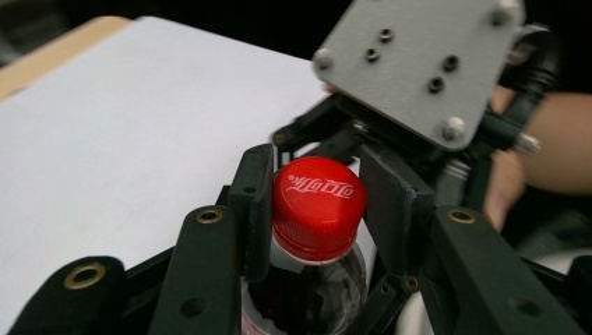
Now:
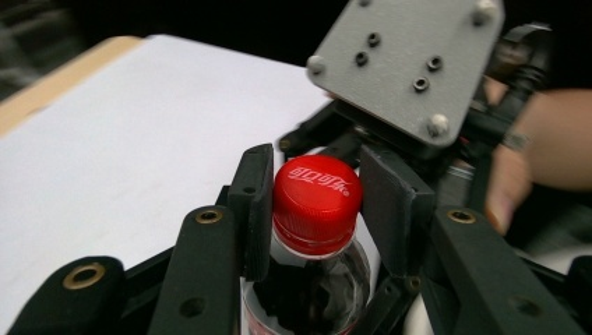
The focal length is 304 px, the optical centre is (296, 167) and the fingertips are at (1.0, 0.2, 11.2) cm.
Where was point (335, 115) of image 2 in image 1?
[335, 110]
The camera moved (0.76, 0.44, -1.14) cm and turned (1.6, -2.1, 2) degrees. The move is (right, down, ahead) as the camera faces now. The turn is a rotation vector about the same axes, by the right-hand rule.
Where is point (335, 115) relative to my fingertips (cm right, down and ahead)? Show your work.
Match in image 1: (335, 110)
Lens distortion: small
Without the rotation = (335, 110) rotated by (-1.6, 2.1, -2) degrees = (344, 117)
Parallax in x = 344 - 335 = 9 px, too small to triangulate
Depth ~ 15.9 cm
Right of the camera = (x - centre x) * depth / focal length = (335 - 296) * 15.9 / 304 = 2.0 cm
Down from the camera = (y - centre y) * depth / focal length = (115 - 167) * 15.9 / 304 = -2.7 cm
From the fingertips = (right, down, depth) - fingertips = (2.0, -2.7, 15.9) - (1.0, 0.2, 11.2) = (1.0, -2.9, 4.7) cm
If I closed now, would that point be between the fingertips? no
